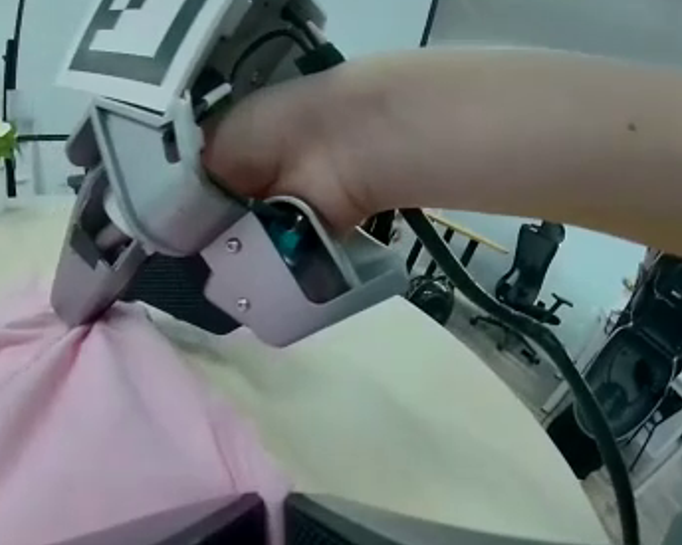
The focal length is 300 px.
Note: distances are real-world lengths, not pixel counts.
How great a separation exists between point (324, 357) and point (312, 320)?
13.0cm

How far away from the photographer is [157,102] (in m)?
0.074

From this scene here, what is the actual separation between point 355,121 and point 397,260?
0.155ft

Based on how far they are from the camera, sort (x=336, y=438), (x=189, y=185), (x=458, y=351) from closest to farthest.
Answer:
(x=189, y=185) → (x=336, y=438) → (x=458, y=351)

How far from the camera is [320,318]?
10.1 cm

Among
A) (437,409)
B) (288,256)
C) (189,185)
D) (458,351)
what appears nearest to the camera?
(189,185)

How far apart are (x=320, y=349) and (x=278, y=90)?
0.181 m

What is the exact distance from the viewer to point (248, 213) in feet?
0.312

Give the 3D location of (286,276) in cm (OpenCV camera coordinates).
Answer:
(-1.8, 0.1, 9.9)

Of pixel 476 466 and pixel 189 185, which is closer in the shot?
pixel 189 185

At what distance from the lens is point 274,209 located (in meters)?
0.101

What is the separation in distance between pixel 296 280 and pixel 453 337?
29.2cm

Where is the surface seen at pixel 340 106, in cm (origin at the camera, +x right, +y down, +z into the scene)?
(0.1, -5.2, 9.3)

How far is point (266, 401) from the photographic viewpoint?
0.522 ft

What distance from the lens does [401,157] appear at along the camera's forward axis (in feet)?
0.316

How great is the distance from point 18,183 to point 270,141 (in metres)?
2.853

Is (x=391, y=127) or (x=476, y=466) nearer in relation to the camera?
(x=391, y=127)

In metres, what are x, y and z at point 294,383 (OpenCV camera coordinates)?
(-0.029, 0.071, 0.183)

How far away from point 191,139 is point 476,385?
294 millimetres

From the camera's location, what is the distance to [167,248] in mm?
90

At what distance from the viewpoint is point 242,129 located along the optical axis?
9.2cm

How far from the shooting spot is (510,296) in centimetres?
259.9

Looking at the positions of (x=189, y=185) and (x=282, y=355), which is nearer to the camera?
(x=189, y=185)
